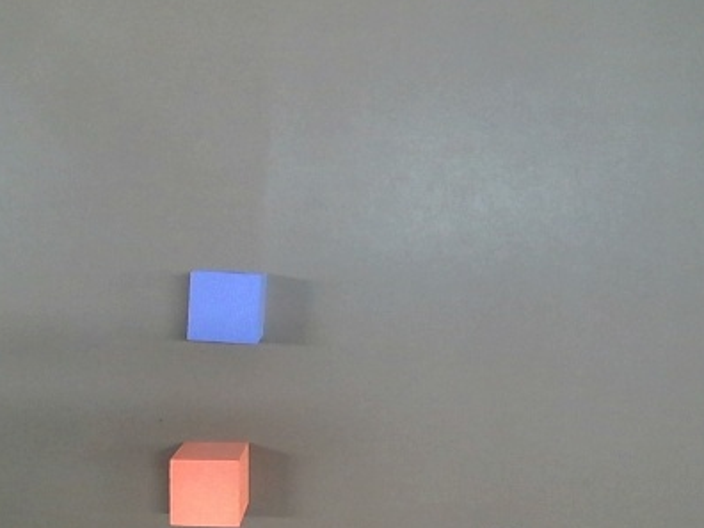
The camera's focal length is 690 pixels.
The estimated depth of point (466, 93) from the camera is 645 mm.
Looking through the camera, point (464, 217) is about 648 mm away.
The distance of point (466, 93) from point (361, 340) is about 249 mm.
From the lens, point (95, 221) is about 643 mm away.
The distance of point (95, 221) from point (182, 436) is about 221 mm.
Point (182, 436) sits 650 mm from the camera.
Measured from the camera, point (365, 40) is 642 mm away.
